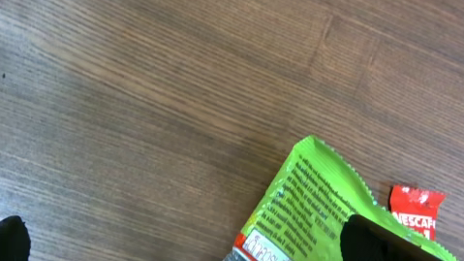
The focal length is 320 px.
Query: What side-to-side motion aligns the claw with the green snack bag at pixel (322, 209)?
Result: right by 7.6 centimeters
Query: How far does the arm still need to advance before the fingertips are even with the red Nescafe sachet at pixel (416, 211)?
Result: 8.5 centimeters
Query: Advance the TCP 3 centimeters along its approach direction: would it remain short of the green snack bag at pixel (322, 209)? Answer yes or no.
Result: yes
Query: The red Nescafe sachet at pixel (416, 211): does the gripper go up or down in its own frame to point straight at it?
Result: down
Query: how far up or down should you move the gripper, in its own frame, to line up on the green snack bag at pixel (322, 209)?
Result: down by 4.9 centimeters
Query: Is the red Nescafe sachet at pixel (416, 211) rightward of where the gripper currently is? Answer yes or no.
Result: yes
